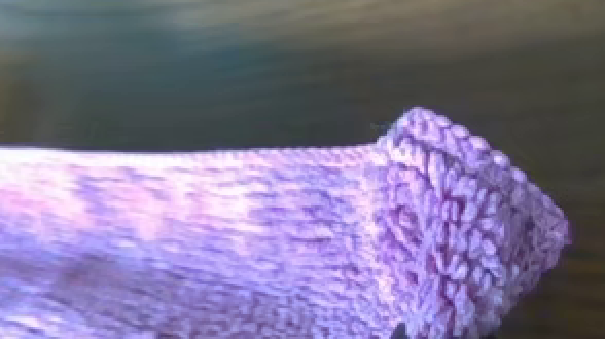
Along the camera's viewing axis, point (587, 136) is 15.1 cm out.
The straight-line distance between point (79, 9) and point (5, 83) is 6.5 cm.
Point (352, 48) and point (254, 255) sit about 6.9 cm from each other.
